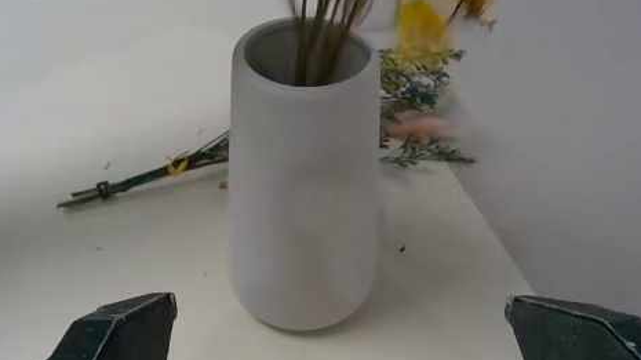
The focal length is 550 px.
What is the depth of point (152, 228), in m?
0.322
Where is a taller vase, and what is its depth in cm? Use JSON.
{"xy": [303, 141], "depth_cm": 20.1}
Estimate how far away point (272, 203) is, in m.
0.223
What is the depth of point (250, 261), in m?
0.254
